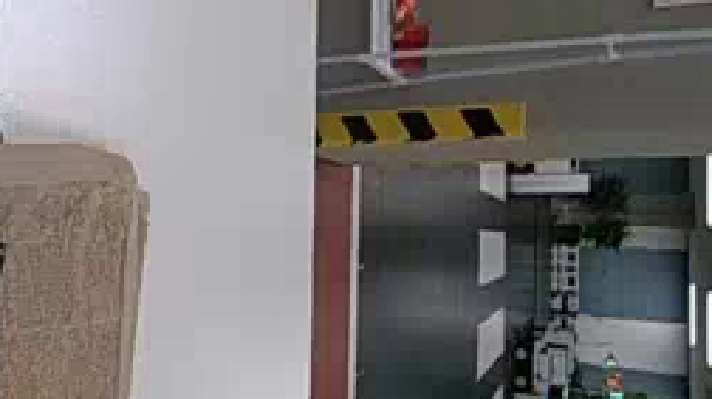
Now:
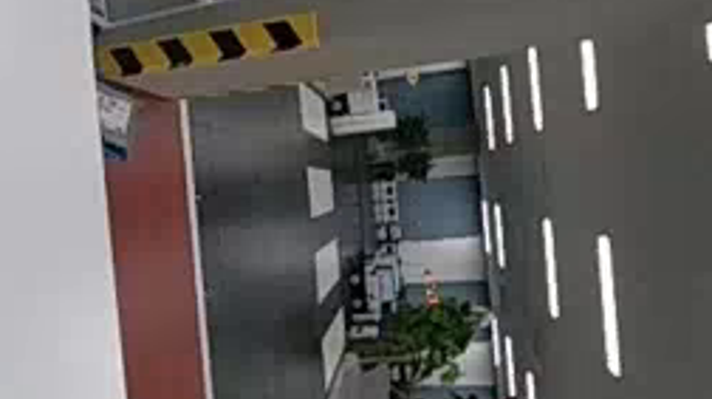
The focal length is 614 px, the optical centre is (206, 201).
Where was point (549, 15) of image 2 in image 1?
out of view
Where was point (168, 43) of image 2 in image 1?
[352, 120]
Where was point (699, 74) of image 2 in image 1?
out of view
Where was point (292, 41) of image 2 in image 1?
[492, 130]
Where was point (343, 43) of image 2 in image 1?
[554, 135]
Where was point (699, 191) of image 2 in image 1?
out of view
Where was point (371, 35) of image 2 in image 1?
[590, 131]
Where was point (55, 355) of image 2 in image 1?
out of view
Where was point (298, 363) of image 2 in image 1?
out of view
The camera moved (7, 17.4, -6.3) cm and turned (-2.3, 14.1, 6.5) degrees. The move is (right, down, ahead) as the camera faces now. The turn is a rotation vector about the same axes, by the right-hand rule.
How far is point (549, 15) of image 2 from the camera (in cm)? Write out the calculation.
Same point in image 1: out of view, so can't triangulate
Depth ~ 199.2 cm
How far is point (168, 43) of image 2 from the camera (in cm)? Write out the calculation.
Same point in image 1: (352, 120)
Lens distortion: small
Corrected for the turn = (352, 120) rotated by (2.3, -14.1, -6.5) degrees = (188, 90)
Parallax in y = 90 - 43 = 47 px
Pixels from centre = 90 - 201 = -111 px
Depth = (focal length * move down - pixels from centre * move ahead) / parallax = (614 * 17.4 - (-111) * (-6.3)) / 47 = (10683.6 - 699.3) / 47 = 9984.3 / 47 = 212.4 cm
